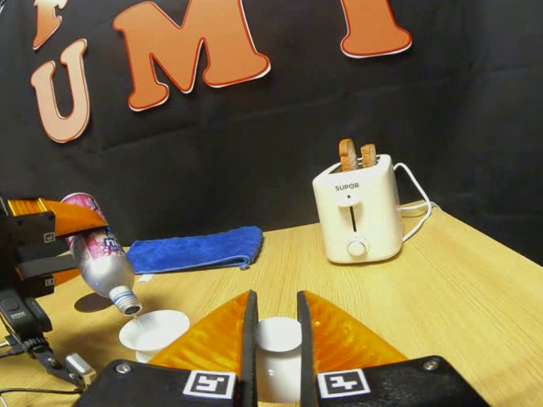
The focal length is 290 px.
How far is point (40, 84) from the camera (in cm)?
67.8
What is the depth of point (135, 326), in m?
0.231
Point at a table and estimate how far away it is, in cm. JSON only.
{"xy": [490, 314], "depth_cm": 18.9}
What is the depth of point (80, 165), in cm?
70.1
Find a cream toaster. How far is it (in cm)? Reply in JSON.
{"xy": [356, 208], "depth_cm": 38.6}
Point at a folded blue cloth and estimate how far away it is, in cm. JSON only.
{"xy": [195, 251], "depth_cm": 56.4}
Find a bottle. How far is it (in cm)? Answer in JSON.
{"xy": [104, 266], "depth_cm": 24.4}
